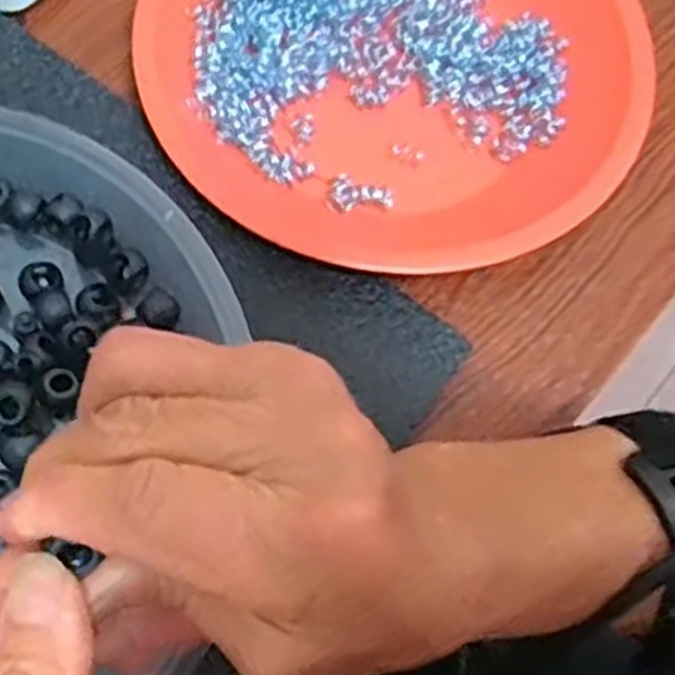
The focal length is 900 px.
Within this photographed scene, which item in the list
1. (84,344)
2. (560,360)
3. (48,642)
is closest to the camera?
(48,642)

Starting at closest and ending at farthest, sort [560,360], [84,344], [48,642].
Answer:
1. [48,642]
2. [84,344]
3. [560,360]

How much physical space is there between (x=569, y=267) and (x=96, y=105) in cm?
19.5

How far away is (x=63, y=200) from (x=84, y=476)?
15.8 centimetres

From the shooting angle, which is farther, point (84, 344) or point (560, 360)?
point (560, 360)

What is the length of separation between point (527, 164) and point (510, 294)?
0.053 m

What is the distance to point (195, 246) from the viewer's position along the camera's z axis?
297 mm

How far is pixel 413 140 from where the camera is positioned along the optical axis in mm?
372

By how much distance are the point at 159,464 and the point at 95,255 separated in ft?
0.491

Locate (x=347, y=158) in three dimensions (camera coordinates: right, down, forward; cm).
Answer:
(0.2, -7.2, 36.5)

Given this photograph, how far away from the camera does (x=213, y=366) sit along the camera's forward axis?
0.202 m

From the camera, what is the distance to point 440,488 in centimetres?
24.3

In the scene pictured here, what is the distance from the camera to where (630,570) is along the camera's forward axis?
0.804ft

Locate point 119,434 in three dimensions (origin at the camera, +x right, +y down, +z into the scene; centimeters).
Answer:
(-4.8, 2.1, 19.2)

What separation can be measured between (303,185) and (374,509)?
7.89 inches

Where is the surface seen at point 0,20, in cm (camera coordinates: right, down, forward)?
(-14.1, -13.3, 35.6)

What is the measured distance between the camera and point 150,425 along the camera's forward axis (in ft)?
0.631

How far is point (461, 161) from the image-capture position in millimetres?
373

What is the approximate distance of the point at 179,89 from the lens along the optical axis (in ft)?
1.135

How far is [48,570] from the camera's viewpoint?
0.629ft

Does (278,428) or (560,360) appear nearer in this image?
(278,428)

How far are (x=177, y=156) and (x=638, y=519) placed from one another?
0.636 ft
